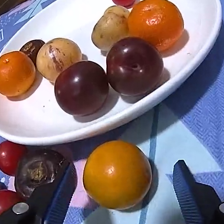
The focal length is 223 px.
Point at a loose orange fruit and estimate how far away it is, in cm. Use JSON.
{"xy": [117, 174], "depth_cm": 10.4}
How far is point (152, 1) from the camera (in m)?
0.161
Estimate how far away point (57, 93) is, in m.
0.150
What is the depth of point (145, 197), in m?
0.124
